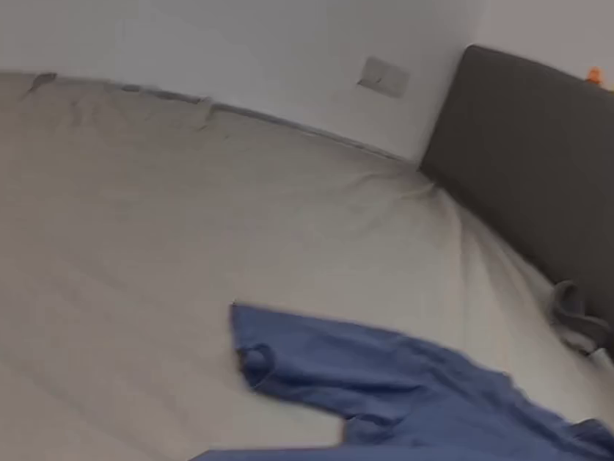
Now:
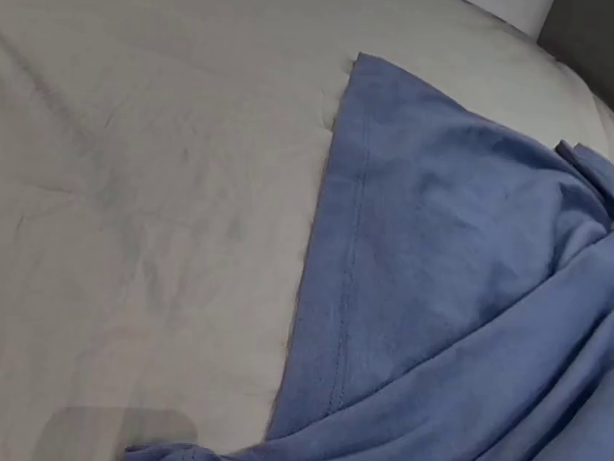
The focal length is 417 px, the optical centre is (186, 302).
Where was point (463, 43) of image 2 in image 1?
[318, 229]
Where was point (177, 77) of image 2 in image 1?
[15, 384]
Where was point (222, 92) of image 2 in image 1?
[47, 400]
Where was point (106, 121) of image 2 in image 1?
out of view
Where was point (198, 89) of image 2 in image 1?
[29, 399]
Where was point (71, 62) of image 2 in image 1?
out of view
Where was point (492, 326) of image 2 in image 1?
out of view
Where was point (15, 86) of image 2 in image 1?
out of view
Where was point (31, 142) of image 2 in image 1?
out of view
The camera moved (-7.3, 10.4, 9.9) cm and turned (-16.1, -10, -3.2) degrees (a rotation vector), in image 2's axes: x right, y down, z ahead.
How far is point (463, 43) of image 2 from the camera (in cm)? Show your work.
Match in image 1: (318, 229)
Lens distortion: too large to triangulate
Depth ≈ 43.7 cm
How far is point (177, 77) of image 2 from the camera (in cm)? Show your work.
Match in image 1: (15, 384)
Lens distortion: too large to triangulate
Depth ≈ 22.8 cm
